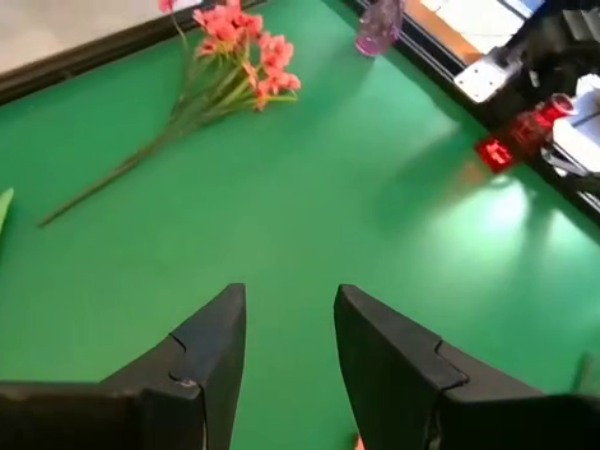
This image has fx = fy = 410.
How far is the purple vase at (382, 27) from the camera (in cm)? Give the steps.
True size ≈ 5.7 cm
Edges: (359, 23), (399, 30)
Size in the image = √((399 − 359)² + (30 − 23)²) = 41 px
Depth = focal length × true size / size in the image = 410 × 5.7 / 41 = 57.0 cm
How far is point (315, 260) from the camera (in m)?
0.429
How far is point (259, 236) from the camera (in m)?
0.423
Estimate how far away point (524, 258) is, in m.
0.518
